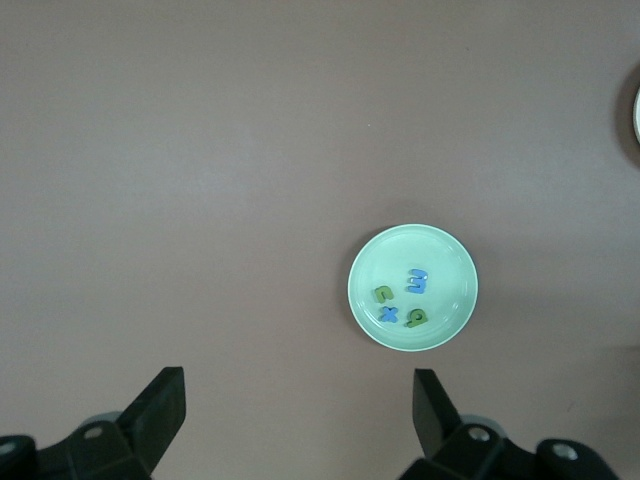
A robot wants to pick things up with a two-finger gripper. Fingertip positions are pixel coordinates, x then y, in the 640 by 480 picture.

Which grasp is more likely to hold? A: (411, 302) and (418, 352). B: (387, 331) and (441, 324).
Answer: A

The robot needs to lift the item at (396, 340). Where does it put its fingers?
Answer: [[411, 354], [416, 301]]

